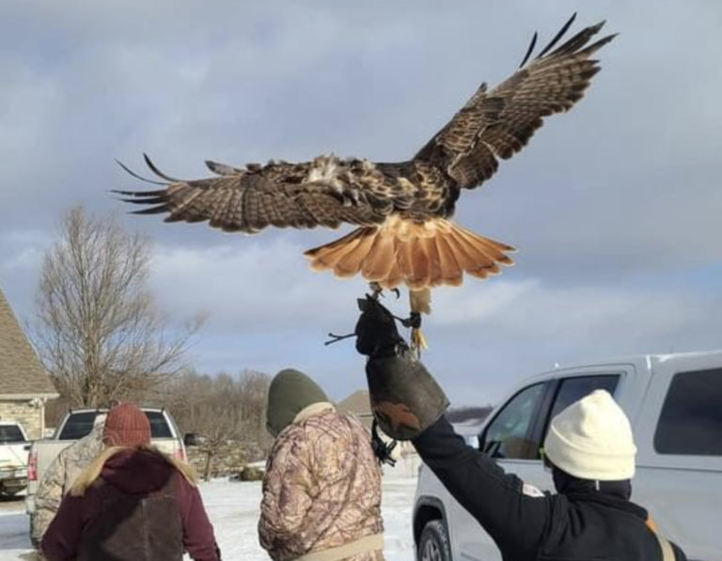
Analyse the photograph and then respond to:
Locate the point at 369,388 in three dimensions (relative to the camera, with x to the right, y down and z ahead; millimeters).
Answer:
(18, 222, 2043)

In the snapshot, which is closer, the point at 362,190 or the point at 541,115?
the point at 362,190

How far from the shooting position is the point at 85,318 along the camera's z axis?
2836 centimetres

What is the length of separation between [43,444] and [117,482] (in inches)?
318

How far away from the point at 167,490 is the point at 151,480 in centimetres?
7

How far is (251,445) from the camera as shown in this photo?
26.0m

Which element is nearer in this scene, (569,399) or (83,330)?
(569,399)

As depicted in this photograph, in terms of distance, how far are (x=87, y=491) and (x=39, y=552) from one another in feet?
2.36

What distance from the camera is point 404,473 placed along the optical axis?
773 inches

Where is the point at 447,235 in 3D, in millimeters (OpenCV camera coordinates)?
(229, -120, 2652)

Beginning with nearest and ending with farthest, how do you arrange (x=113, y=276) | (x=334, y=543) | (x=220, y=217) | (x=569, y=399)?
(x=220, y=217), (x=334, y=543), (x=569, y=399), (x=113, y=276)

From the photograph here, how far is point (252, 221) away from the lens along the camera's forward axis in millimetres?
2625

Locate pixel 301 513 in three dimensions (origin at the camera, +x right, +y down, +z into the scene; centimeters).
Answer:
(-21, 84, 358)

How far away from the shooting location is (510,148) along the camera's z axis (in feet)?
11.9

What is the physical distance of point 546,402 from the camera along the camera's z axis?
19.3ft

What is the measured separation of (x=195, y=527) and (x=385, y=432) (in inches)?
70.2

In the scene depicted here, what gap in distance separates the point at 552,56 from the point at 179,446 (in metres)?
7.74

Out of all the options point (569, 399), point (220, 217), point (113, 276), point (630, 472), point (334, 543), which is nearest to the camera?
point (630, 472)

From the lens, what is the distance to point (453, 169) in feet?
11.0

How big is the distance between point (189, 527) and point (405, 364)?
195 cm

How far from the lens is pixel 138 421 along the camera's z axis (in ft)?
12.1

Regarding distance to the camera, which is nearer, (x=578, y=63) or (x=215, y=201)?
(x=215, y=201)

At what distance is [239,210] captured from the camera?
2.72 meters
